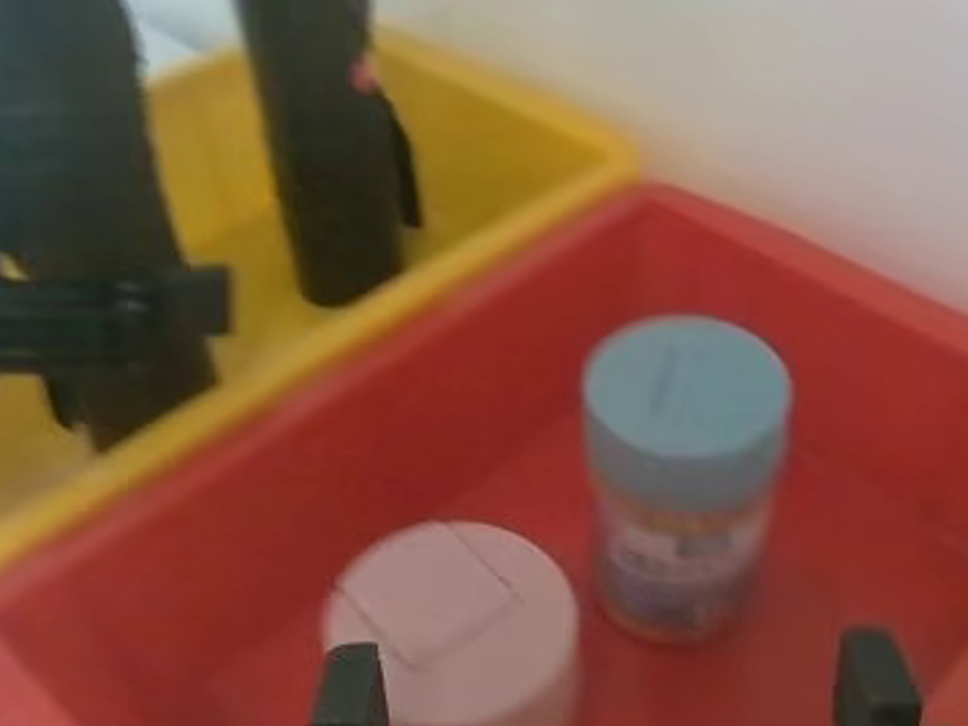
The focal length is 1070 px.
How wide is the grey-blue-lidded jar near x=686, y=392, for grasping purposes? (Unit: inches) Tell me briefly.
To grasp the grey-blue-lidded jar near x=686, y=392, the gripper must open about 1.7 in.
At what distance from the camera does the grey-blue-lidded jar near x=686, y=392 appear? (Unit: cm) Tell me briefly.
The camera sees the grey-blue-lidded jar near x=686, y=392 at a depth of 24.8 cm.
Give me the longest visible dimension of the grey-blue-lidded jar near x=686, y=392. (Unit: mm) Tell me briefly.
At its longest, the grey-blue-lidded jar near x=686, y=392 measures roughly 88 mm.
